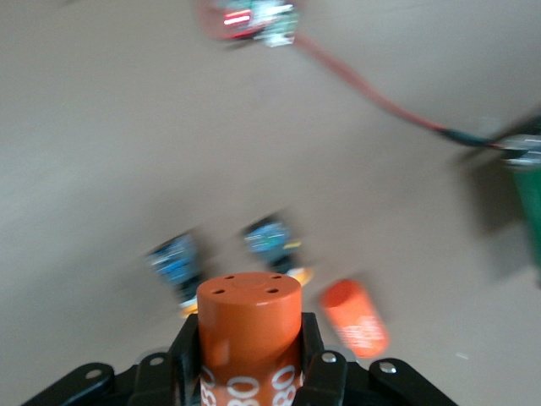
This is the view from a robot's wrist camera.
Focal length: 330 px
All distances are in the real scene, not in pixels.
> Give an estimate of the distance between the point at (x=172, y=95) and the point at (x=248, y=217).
144 millimeters
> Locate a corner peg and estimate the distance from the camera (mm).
I don't see any corner peg in this image.
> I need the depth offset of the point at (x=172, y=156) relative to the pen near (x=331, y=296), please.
I can't answer that: there isn't a pen in the photo.
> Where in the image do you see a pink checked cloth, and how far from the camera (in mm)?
I can't spot any pink checked cloth.
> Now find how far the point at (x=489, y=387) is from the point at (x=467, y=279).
Approximately 190 millimeters.
